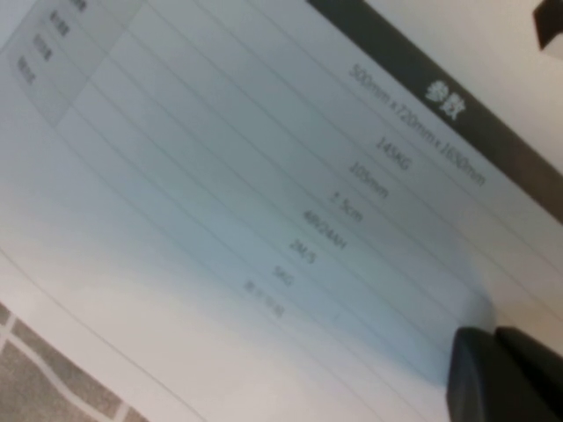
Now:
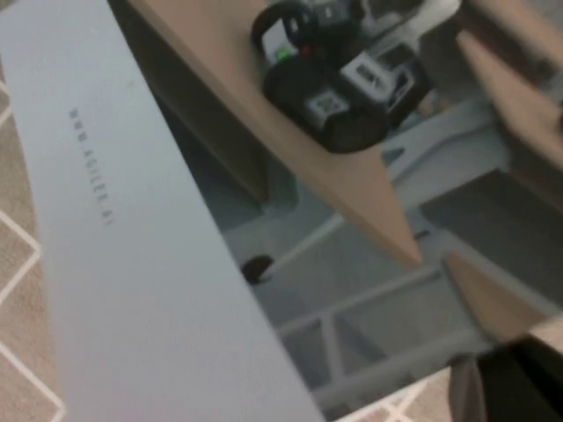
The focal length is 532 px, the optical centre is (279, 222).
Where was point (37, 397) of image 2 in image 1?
out of view
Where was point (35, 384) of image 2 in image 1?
out of view
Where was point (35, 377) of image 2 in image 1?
out of view
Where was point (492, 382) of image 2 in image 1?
on the gripper
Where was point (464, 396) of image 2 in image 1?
on the gripper
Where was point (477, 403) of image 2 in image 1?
on the gripper
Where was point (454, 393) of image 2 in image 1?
on the gripper
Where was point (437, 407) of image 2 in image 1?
out of view
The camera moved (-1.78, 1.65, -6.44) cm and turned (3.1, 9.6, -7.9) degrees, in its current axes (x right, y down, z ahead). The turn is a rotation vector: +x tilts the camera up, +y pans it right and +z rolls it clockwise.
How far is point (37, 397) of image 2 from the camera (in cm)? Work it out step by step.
In image 1: out of view, so can't triangulate
Estimated depth ~ 22.0 cm
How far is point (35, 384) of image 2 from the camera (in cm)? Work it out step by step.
In image 1: out of view, so can't triangulate
Estimated depth ~ 22.1 cm
